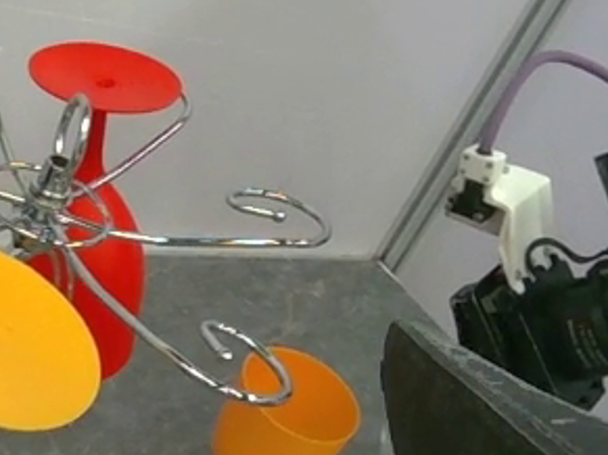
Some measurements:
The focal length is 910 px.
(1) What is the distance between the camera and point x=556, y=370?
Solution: 53.2cm or so.
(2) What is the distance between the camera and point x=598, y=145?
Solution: 101.5cm or so.
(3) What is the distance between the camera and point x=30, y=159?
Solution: 82.6cm or so.
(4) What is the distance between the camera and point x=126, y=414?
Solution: 73.4cm or so.
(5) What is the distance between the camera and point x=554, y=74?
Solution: 105.7cm or so.
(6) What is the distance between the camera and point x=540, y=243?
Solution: 54.9cm or so.
